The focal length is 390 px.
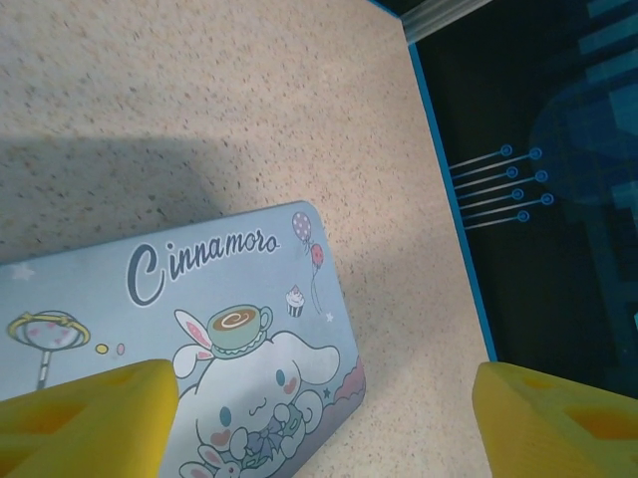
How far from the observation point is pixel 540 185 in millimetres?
604

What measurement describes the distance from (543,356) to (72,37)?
2.411 feet

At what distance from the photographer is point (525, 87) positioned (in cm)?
59.5

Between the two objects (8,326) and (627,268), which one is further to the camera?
(627,268)

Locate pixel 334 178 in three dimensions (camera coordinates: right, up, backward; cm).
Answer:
(1.6, 6.0, -39.2)

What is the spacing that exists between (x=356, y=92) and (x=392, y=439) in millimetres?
384

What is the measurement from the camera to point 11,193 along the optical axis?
183 millimetres

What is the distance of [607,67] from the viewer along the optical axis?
20.94 inches

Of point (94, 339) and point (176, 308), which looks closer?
point (94, 339)

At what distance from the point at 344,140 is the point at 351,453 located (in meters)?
0.305

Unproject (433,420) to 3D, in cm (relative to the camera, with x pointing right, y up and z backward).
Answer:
(13.3, -21.3, -44.9)

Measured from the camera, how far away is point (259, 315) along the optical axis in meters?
0.187

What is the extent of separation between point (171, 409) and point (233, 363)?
0.267ft

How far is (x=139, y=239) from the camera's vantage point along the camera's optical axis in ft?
0.488

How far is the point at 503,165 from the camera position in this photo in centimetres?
63.2

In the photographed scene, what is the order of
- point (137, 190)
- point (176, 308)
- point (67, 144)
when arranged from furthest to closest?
point (137, 190) > point (67, 144) > point (176, 308)

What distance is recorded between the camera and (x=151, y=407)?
8.0 centimetres

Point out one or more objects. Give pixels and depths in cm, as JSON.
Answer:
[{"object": "pale blue cartoon tin", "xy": [199, 318], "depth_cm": 16.2}]
